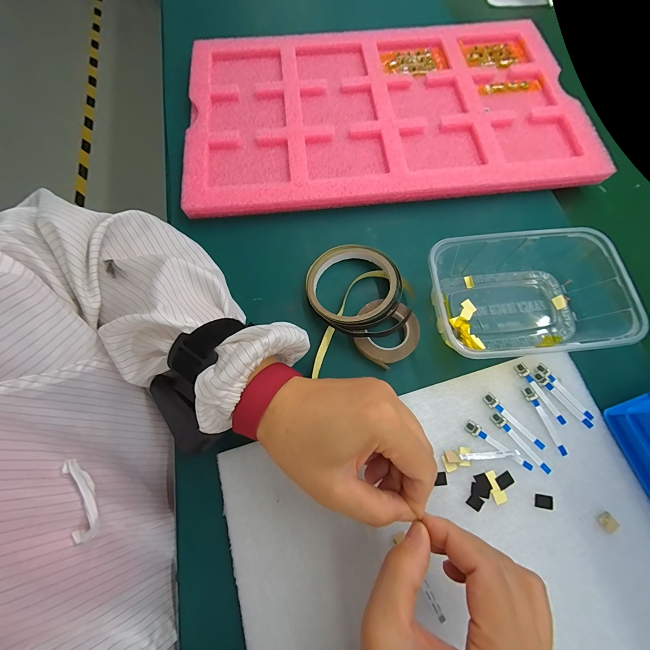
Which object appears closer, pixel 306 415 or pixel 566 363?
pixel 306 415

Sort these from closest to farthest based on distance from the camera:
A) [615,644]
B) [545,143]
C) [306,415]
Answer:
1. [306,415]
2. [615,644]
3. [545,143]

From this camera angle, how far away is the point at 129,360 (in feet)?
0.73

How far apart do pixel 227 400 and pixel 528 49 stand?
1.948ft

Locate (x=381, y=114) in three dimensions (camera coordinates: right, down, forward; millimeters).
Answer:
(71, -262, 364)

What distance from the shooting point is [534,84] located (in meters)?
0.40

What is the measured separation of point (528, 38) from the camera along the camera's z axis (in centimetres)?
41.0

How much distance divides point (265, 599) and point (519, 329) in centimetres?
32.1

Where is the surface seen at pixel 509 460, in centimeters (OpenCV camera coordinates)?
(15.6, 11.5, 24.2)

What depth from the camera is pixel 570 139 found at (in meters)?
0.36

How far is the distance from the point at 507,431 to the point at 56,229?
390mm

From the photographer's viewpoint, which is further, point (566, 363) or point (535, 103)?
point (535, 103)

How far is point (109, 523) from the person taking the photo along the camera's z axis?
195 millimetres

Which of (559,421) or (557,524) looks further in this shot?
(559,421)

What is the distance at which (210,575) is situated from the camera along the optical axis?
0.22 meters

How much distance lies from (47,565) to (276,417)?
5.89 inches

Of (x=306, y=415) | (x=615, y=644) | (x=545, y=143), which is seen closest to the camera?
(x=306, y=415)

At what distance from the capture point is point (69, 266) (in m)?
0.22

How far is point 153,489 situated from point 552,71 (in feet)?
2.23

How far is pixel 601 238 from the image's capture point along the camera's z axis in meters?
0.26

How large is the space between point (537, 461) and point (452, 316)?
14.3cm

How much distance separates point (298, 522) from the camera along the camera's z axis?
0.23m

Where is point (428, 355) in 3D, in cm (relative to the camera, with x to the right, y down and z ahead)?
(10.1, 3.0, 28.0)
